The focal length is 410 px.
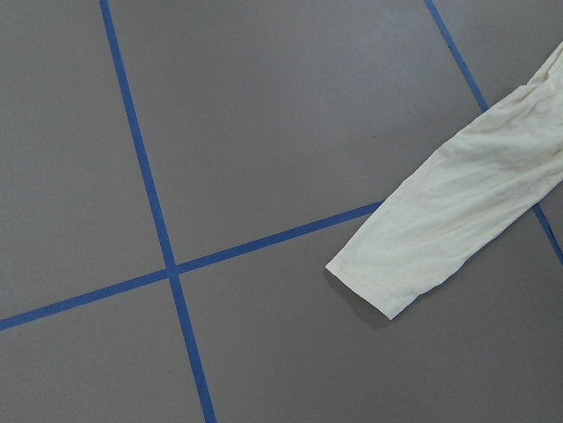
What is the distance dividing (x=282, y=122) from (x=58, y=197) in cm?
25.9

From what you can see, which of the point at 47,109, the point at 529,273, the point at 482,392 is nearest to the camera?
the point at 482,392

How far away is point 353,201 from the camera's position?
0.45 m

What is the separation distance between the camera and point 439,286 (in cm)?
42.9

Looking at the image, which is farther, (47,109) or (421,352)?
(47,109)

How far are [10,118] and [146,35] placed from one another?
0.18 meters

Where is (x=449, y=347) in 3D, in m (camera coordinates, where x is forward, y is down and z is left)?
(0.411, 0.134, -0.168)

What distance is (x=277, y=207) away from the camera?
44.6 cm

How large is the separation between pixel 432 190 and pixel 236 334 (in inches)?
10.32

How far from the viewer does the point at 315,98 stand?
1.597 ft

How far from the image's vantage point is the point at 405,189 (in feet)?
1.50

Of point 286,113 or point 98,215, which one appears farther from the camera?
point 286,113

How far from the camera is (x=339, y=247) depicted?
1.434ft

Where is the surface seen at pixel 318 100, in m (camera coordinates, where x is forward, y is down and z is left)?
(0.486, -0.134, -0.044)

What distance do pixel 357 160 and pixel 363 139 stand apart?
0.03m

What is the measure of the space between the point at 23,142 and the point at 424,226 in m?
0.45

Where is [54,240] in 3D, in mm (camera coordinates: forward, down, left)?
(426, 27, 237)

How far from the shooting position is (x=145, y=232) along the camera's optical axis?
0.43 metres

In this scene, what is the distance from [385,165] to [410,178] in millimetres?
31

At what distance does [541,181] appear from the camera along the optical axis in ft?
1.52

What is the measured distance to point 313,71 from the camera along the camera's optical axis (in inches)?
19.57

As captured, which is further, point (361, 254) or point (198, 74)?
point (198, 74)

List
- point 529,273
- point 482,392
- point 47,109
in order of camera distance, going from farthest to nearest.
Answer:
point 47,109 → point 529,273 → point 482,392
